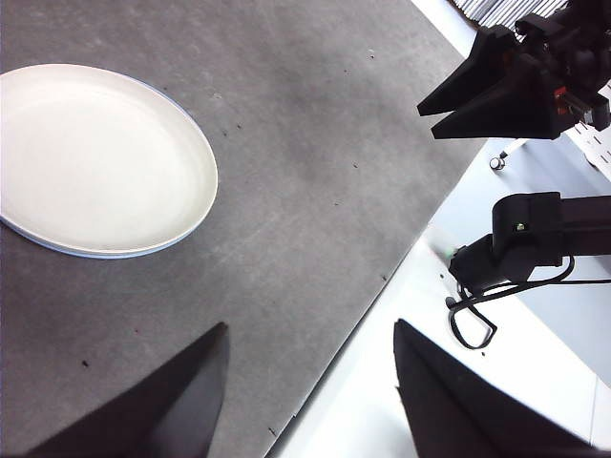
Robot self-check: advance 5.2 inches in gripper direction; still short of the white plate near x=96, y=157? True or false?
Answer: true
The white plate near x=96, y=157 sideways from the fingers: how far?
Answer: That's 7.8 inches left.
